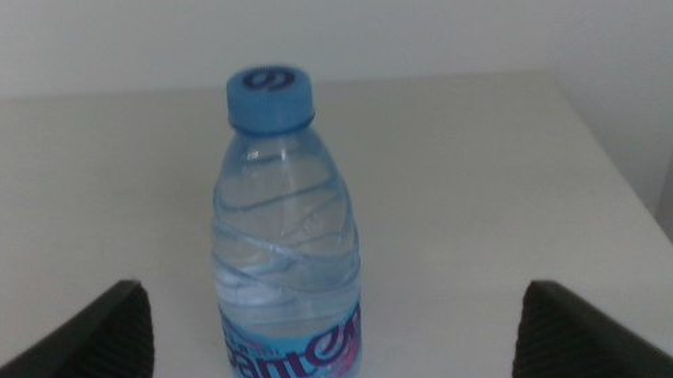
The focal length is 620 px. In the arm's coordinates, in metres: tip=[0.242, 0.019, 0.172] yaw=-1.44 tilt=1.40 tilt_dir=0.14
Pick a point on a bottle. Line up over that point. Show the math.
Bottle: at (281, 239)
Where the gripper would land: below the image
Offset right in the image ≈ -0.018 m
Offset up in the image ≈ 0.094 m
Image right, in the arm's axes = (cos(yaw), sin(yaw)) = (cos(-1.44), sin(-1.44)) = (0.130, -0.991)
Image up, in the arm's axes = (-sin(yaw), cos(yaw)) = (0.991, 0.130)
Move = offset right × image right + offset up × image up = -0.018 × (0.130, -0.991) + 0.094 × (0.991, 0.130) = (0.091, 0.030) m
Target = tip + move = (0.242, 0.019) + (0.091, 0.030) = (0.333, 0.049) m
Distance to move = √(0.091² + 0.030²) = 0.096 m
Lined up before the move (within 0.02 m)? 0.096 ≥ 0.02, so no
